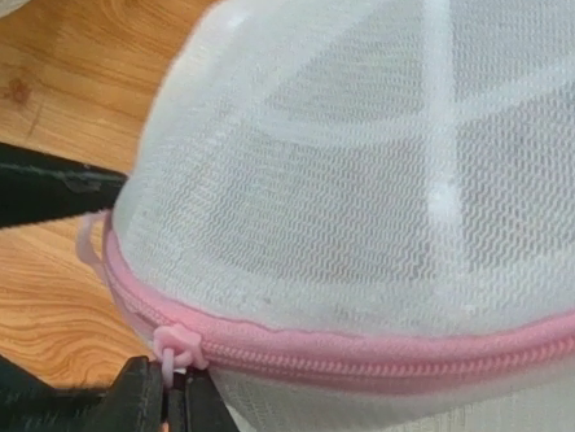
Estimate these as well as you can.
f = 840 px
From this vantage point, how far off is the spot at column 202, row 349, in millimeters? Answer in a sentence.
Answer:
The spot at column 202, row 349 appears at a camera distance of 135 millimeters.
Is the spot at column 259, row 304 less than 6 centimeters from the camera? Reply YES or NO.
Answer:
NO.
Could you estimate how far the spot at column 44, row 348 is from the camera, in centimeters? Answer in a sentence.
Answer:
Relative to the camera, the spot at column 44, row 348 sits at a depth of 34.6 centimeters.
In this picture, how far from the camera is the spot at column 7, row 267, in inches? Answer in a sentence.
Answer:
The spot at column 7, row 267 has a depth from the camera of 14.2 inches.
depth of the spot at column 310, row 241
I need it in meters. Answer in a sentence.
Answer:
The spot at column 310, row 241 appears at a camera distance of 0.138 meters.
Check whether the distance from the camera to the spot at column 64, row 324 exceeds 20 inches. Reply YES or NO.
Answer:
NO.
